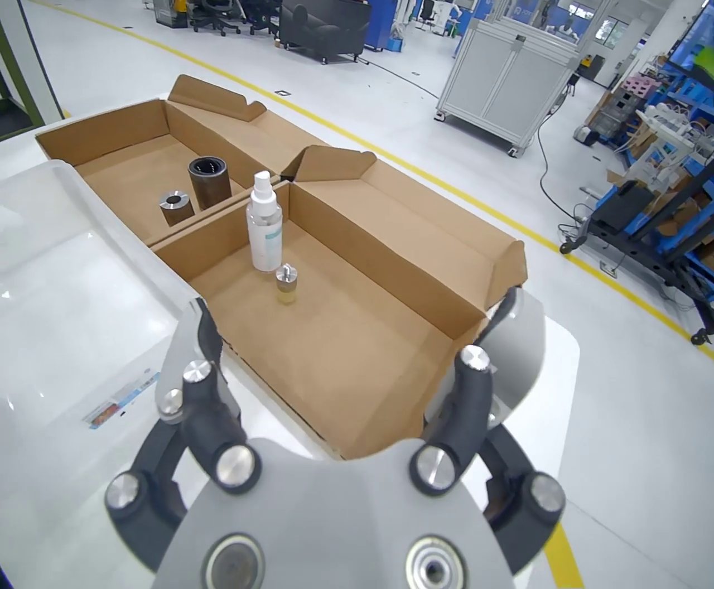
### distance from camera to the bottle (inches)? Round it.
I'd say 12 in.

### Tell me if the bottle would slide into a 1.1 in opening without touching the sides. Write 1 for yes and 0 for no.
0

